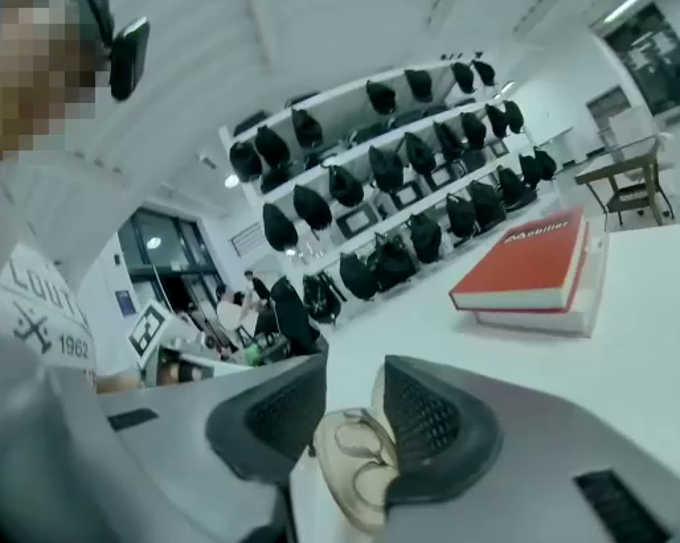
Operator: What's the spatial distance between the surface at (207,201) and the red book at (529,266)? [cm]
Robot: 652.1 centimeters
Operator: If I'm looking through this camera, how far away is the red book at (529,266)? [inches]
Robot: 7.7 inches
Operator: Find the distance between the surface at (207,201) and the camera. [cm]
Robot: 494.5 centimeters
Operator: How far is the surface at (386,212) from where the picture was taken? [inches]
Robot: 43.9 inches
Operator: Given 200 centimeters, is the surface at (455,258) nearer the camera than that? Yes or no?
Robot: yes
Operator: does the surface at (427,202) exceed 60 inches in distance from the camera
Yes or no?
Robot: no
